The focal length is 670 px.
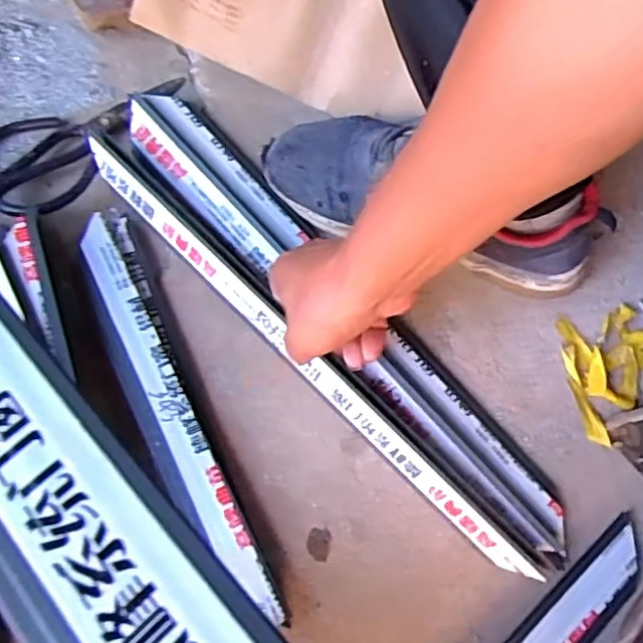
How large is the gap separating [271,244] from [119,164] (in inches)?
5.51

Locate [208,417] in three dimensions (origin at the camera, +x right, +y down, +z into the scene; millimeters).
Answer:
(-87, 74, 517)

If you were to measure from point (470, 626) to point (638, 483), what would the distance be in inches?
7.00

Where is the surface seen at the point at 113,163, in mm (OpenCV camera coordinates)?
(-170, -129, 542)

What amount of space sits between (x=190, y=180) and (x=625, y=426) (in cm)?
40.0

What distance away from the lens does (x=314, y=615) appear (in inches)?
19.25

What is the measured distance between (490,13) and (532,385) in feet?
1.16

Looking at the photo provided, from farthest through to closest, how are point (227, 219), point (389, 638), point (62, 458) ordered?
point (227, 219), point (389, 638), point (62, 458)

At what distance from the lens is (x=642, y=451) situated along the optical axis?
0.53 meters

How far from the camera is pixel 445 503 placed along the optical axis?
502 mm

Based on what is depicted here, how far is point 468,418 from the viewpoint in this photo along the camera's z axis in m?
0.54

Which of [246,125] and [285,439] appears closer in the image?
[285,439]

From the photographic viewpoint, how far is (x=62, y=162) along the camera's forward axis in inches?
22.03

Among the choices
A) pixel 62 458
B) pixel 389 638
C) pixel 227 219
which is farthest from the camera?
pixel 227 219

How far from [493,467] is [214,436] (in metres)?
0.22

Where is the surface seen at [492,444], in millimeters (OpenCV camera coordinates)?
(135, 97, 535)

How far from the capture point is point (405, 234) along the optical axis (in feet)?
1.15

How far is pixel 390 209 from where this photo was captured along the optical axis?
345 mm

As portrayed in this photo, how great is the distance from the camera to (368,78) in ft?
1.97

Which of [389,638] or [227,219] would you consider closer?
[389,638]

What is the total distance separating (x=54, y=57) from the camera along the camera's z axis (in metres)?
0.60

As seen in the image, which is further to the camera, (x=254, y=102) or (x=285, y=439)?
(x=254, y=102)

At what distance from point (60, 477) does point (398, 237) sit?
0.23 metres
